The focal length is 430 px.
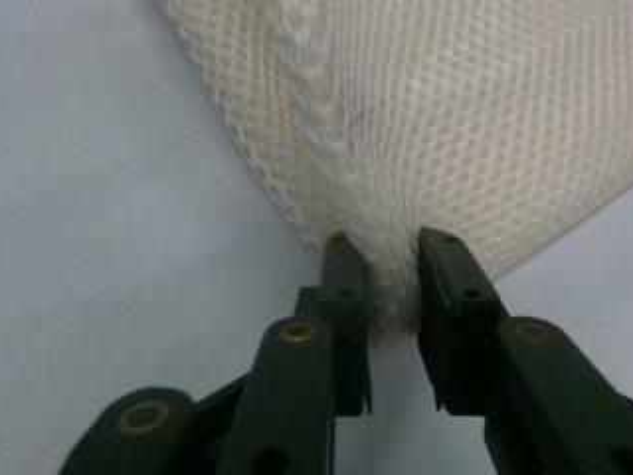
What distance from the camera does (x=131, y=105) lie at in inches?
4.87

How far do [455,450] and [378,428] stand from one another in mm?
31

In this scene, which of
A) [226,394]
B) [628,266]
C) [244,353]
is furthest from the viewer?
[628,266]

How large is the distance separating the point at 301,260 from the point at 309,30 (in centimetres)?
5.9

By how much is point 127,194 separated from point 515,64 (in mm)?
132

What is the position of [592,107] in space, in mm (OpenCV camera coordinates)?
(103, -49, 152)

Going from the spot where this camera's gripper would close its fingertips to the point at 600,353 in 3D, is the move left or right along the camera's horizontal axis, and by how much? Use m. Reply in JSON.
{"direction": "right", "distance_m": 0.097}

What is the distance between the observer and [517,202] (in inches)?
5.31

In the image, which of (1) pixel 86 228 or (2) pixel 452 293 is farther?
(1) pixel 86 228

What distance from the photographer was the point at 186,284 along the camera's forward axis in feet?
0.408

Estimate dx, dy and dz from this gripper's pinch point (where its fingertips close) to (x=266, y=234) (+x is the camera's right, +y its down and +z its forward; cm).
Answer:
(-3.2, -0.8, 0.6)

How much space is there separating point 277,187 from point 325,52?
0.113 feet

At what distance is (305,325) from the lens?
72 millimetres

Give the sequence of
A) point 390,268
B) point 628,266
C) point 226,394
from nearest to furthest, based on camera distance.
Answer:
point 226,394
point 390,268
point 628,266

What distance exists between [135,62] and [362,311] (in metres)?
0.098

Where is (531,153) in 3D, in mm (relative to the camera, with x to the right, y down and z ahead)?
(74, -29, 143)

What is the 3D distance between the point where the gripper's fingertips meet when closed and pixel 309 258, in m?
0.023

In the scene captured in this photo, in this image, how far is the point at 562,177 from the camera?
142 millimetres

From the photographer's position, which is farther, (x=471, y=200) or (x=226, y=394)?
(x=471, y=200)

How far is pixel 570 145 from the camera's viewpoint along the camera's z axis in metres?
0.148

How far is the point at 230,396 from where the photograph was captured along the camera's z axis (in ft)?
0.218

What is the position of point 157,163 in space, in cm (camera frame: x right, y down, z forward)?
(-4.5, -2.1, 12.5)

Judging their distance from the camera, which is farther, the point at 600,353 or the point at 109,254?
the point at 600,353

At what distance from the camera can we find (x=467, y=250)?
0.293 feet

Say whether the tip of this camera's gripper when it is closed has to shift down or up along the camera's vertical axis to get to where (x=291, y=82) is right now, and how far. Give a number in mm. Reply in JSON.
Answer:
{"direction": "up", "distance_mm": 42}

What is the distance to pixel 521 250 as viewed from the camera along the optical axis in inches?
5.62

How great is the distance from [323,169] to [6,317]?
0.289 ft
